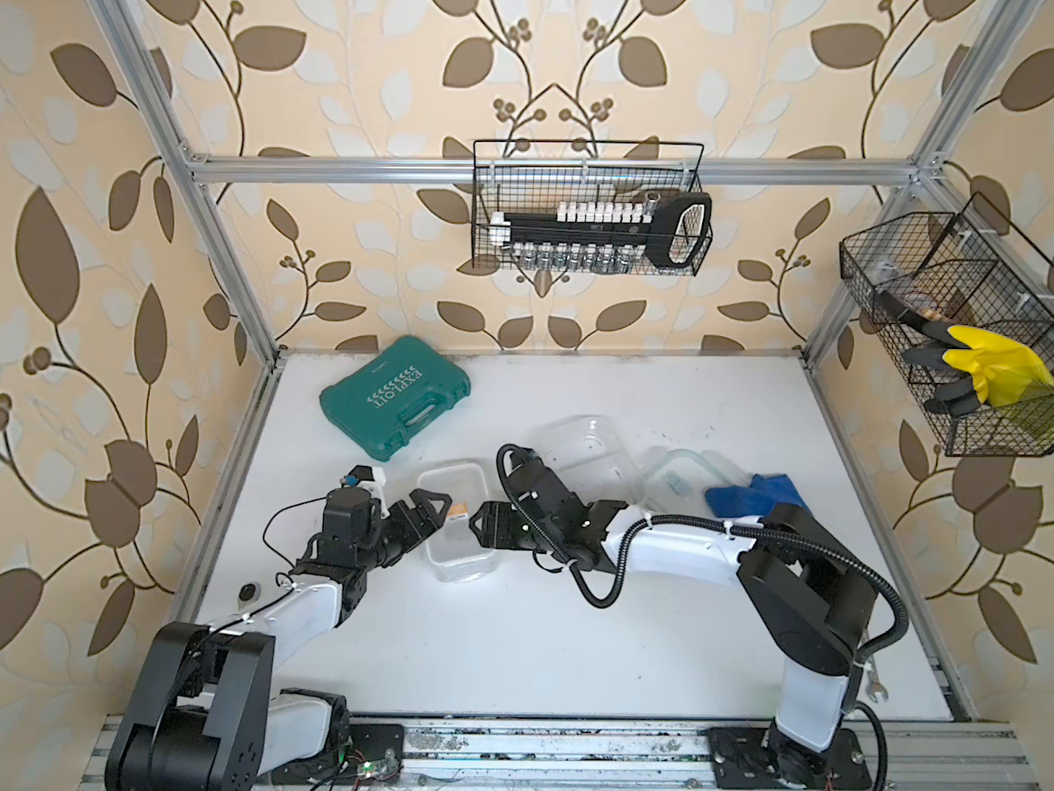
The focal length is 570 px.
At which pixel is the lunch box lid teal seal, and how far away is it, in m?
(681, 477), 1.027 m
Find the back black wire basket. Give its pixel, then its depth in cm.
(597, 208), 82.7 cm
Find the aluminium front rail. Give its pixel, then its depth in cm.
(439, 759), 76.3 cm
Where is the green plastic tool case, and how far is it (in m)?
(384, 407), 1.076 m
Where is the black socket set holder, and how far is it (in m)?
(582, 234), 0.864 m
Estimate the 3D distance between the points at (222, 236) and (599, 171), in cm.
68.0
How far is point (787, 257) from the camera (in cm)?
108.6
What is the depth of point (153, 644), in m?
0.452
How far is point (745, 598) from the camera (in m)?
0.500
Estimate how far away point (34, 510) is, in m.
0.671
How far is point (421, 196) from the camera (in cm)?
98.8
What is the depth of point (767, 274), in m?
1.115
